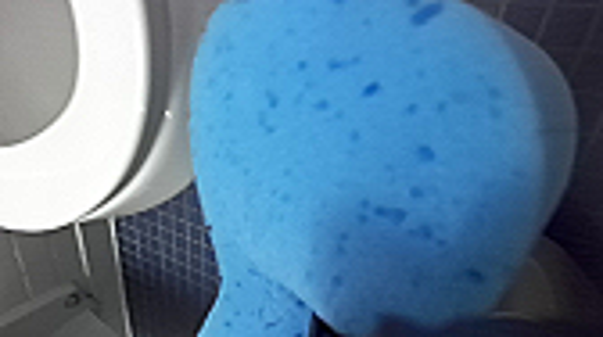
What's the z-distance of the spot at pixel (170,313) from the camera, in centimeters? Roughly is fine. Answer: Maybe 104 centimeters.
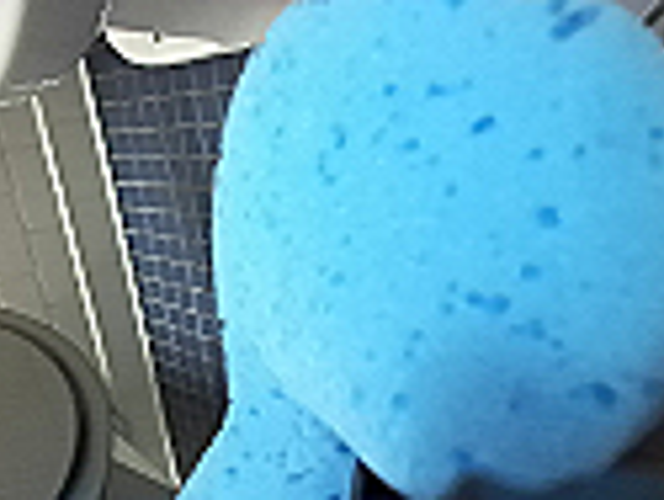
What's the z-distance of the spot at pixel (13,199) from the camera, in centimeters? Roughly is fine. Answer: Maybe 86 centimeters.
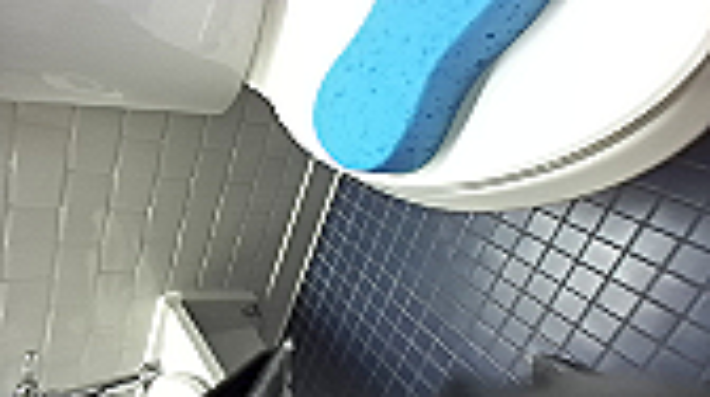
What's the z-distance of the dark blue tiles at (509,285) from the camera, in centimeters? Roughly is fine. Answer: Maybe 73 centimeters.
